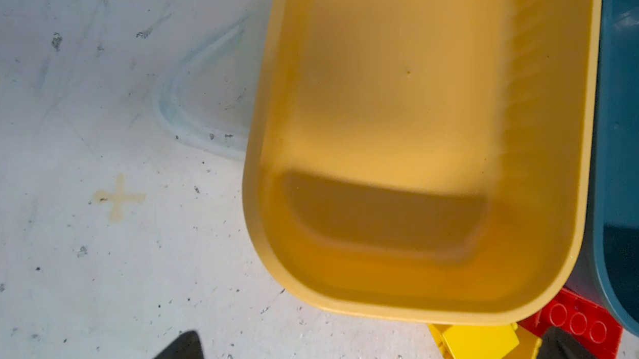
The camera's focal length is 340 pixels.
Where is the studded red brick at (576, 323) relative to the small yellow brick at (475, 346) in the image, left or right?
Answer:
right
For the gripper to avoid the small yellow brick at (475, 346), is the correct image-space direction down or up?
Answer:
up
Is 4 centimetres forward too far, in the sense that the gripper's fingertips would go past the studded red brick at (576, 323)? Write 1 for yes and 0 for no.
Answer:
0
